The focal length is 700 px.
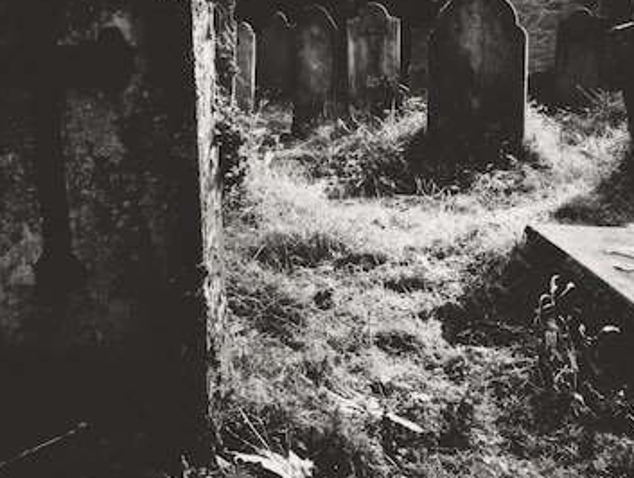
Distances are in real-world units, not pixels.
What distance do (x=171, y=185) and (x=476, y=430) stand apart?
1.19 meters

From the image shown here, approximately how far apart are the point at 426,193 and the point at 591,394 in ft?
9.57

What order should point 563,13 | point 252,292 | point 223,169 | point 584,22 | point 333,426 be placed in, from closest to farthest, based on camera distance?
point 333,426 < point 252,292 < point 223,169 < point 584,22 < point 563,13

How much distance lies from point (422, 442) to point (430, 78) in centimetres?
400

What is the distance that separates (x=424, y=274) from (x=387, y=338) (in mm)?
705

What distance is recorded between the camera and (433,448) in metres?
2.11

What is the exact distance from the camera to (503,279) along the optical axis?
3344 mm

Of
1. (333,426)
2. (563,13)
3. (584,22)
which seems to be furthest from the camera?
(563,13)

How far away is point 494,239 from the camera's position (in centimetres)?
373

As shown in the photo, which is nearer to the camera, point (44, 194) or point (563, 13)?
point (44, 194)

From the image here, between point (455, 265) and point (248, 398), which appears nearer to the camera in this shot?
point (248, 398)

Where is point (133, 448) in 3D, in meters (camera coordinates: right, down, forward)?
(-0.50, 0.56, 2.02)

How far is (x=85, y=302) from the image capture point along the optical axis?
220 centimetres

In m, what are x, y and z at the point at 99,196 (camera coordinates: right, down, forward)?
(-0.64, -0.13, 2.11)

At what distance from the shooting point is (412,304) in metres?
3.11

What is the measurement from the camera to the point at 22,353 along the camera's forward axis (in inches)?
89.3

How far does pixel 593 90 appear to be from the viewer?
7634mm

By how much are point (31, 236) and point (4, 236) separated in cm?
8

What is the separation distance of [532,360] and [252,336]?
103cm

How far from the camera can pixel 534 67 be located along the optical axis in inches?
425

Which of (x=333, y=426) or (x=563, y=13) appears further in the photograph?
(x=563, y=13)

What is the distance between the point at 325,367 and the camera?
247cm

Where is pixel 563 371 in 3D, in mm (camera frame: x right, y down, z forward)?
(819, 435, 2314)
